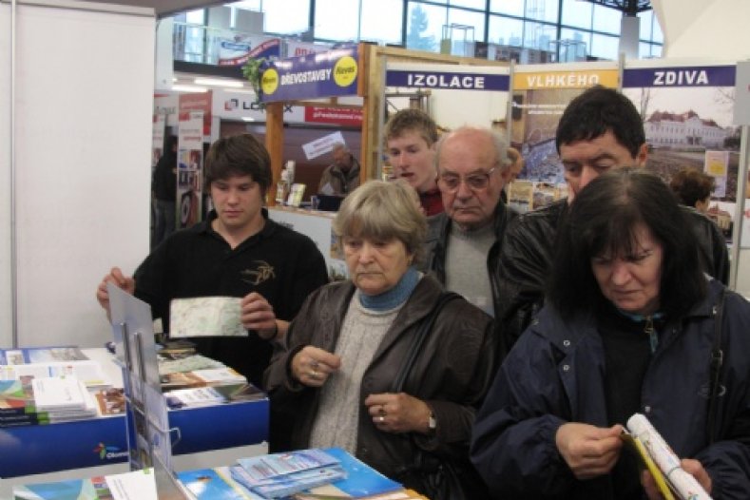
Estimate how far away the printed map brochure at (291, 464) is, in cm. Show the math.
Edges: (234, 476), (335, 458)
Physical span ~ 19.9 cm
Span in the image = sqrt((335 - 234)**2 + (476 - 458)**2) = 103 px
Focal length ~ 810 px
Depth = focal length * physical span / span in the image = 810 * 19.9 / 103 = 156.5 cm
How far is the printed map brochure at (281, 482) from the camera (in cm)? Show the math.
Edges: (231, 476), (344, 476)
Physical span ~ 20.8 cm
Span in the image = 344 - 231 = 113 px
Depth = focal length * physical span / span in the image = 810 * 20.8 / 113 = 149.1 cm
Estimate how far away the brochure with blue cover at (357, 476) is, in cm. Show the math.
Edges: (322, 450), (391, 491)
Physical span ~ 15.1 cm
Span in the image = sqrt((391 - 322)**2 + (491 - 450)**2) = 80 px
Depth = focal length * physical span / span in the image = 810 * 15.1 / 80 = 152.9 cm
